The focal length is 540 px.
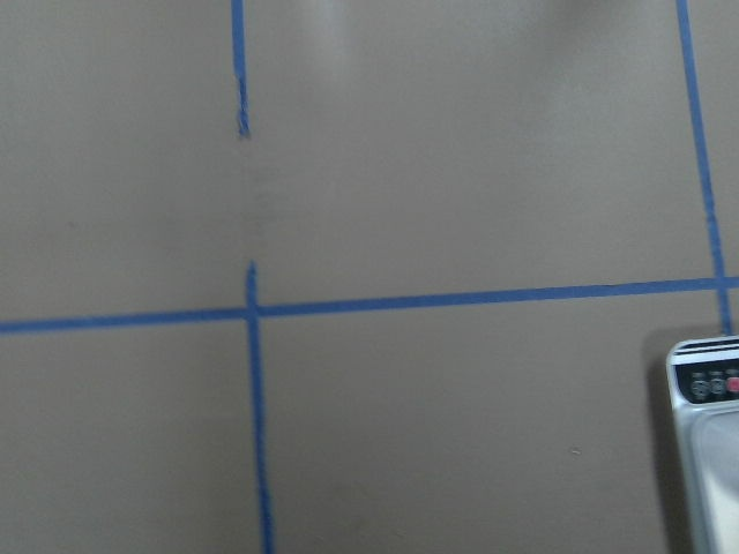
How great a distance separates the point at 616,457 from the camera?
1.459ft

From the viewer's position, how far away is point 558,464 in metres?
0.44

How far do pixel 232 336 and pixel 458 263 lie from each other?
0.20 metres

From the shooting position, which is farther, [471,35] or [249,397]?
[471,35]

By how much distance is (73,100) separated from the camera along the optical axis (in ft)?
1.60

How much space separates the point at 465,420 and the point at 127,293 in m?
0.31

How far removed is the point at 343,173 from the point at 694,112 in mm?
318

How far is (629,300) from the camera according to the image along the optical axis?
0.46 meters

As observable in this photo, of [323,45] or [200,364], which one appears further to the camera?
[323,45]

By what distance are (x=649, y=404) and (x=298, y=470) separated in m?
0.30

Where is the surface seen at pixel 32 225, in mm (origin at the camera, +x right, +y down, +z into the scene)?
(-298, -48, 474)

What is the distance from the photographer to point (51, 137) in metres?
0.48

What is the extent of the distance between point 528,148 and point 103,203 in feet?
1.25

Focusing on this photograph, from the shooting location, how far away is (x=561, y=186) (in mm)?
472

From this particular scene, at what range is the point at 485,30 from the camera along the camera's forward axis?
1.598 feet

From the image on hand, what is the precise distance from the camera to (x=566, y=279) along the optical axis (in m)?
0.46

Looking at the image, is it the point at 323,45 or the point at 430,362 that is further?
the point at 323,45

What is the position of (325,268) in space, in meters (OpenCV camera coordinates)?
(-0.039, -0.010, 0.466)

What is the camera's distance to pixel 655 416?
44.8 centimetres

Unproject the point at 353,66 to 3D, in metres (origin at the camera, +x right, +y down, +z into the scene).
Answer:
(-0.015, -0.193, 0.486)

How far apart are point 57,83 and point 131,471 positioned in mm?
353
